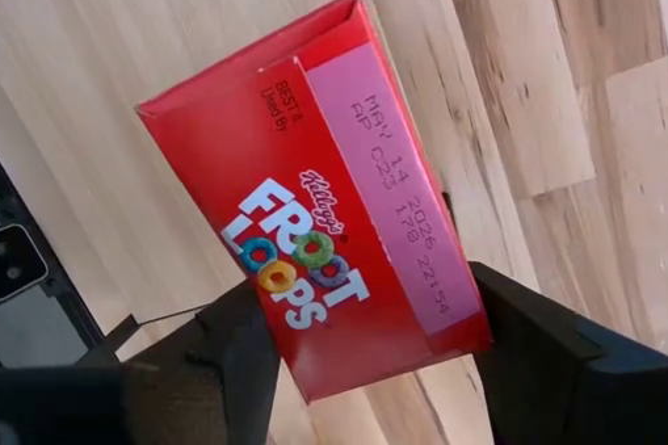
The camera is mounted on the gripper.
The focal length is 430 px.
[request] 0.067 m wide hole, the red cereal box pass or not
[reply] yes
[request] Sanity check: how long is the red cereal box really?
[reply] 0.068 m
